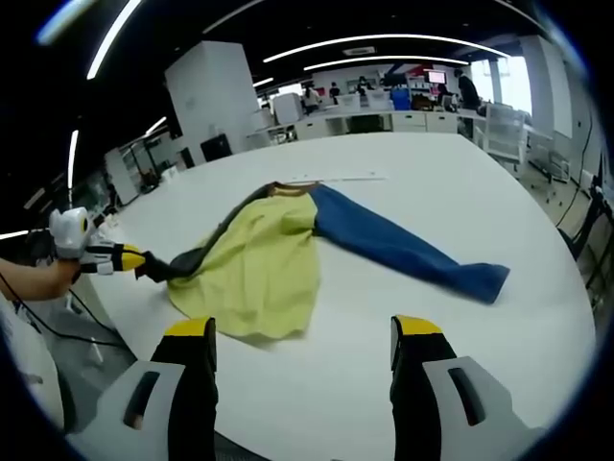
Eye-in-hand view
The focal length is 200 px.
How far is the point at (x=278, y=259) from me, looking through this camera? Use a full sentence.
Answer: The camera is separated from the point at (x=278, y=259) by 31.7 cm.
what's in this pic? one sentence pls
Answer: A long-sleeved shirt with a yellow-green body, one blue sleeve and one dark sleeve lies on a white table in an office, with gripper jaws in the foreground and another gripper at the left.
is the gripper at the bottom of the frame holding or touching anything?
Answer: No, its jaws are open and empty.
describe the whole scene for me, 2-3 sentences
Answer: A multicolored long-sleeved shirt is spread on a large white table, and a gripper with a yellow tip at the left is at the end of its dark sleeve. Two open yellow-tipped jaws are in the foreground. Behind the table is an open office with desks, chairs, people and long ceiling lights against a dark ceiling.
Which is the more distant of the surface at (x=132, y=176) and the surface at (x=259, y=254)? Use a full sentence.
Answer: Comparing how far the surface at (x=132, y=176) and the surface at (x=259, y=254) are from the camera, the farther is the surface at (x=132, y=176).
